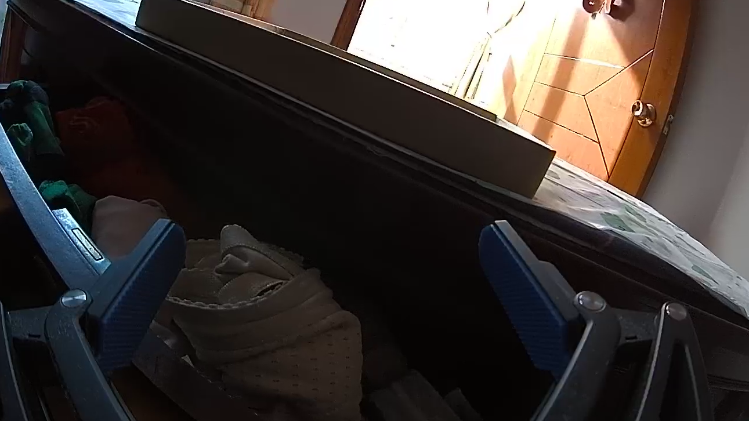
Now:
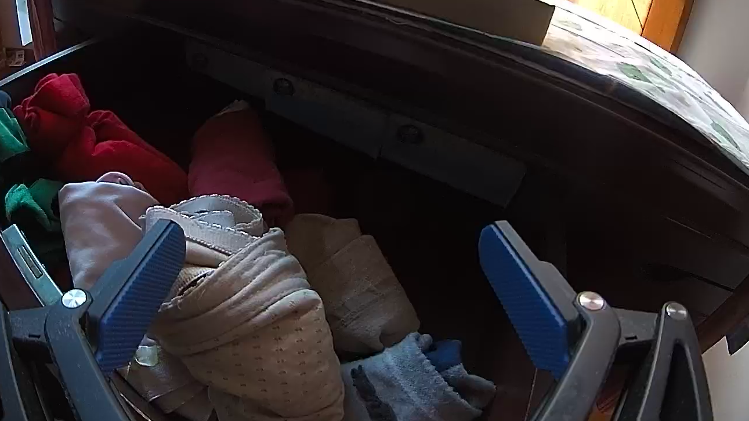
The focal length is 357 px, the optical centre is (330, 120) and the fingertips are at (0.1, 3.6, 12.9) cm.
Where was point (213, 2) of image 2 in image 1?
[174, 84]
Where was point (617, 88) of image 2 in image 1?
[612, 243]
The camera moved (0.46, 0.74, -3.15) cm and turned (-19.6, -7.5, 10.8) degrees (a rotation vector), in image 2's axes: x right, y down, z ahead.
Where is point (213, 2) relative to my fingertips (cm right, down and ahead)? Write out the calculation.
Match in image 1: (174, 84)
Lens distortion: too large to triangulate
Depth ~ 22.9 cm
Right of the camera ~ -8.1 cm
Down from the camera ~ -8.2 cm
Offset = (right, down, depth) - fingertips = (-8.1, -8.2, 22.9) - (0.1, 3.6, 12.9) = (-8.2, -11.8, 10.0) cm
Would closing now pinch that exact spot? no
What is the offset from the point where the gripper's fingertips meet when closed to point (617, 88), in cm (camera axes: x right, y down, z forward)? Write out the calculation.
Match in image 1: (612, 243)
Lens distortion: too large to triangulate
Depth ~ 14.8 cm
Right of the camera ~ 15.6 cm
Down from the camera ~ -1.7 cm
Offset = (right, down, depth) - fingertips = (15.6, -1.7, 14.8) - (0.1, 3.6, 12.9) = (15.5, -5.3, 1.9) cm
Would closing now pinch that exact spot? no
